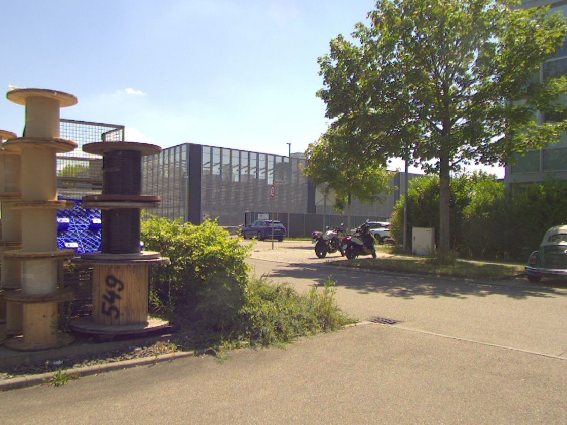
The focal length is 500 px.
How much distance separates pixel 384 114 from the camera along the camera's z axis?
1546 centimetres

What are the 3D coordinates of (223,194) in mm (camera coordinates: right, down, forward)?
(-6442, -1863, 52766)

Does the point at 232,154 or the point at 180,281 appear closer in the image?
the point at 180,281

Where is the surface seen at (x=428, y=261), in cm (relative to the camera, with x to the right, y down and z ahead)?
(452, 150, 1671)

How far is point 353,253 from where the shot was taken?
60.8ft

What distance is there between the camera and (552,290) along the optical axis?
12.0 m

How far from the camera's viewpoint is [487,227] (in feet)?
66.4

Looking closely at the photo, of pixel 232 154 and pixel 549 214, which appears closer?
pixel 549 214

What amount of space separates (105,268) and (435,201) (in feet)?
57.4

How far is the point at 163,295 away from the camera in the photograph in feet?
26.1

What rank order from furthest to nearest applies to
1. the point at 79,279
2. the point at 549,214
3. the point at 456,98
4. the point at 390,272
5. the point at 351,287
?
the point at 549,214, the point at 456,98, the point at 390,272, the point at 351,287, the point at 79,279

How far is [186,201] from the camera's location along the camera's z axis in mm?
49744

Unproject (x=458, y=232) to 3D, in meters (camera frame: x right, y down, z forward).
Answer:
(6.83, 0.77, 21.07)

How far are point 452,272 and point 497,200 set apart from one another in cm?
769

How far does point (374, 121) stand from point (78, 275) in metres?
10.8

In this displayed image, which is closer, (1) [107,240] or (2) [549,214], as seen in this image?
(1) [107,240]

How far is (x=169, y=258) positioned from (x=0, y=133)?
2.98 m

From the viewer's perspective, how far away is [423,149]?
16.0 metres

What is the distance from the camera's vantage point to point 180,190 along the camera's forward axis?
50.9m

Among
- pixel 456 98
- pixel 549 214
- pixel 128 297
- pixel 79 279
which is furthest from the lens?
pixel 549 214

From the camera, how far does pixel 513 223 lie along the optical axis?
20156 mm

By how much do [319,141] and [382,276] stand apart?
14.6 metres

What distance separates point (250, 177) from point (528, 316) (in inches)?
1870
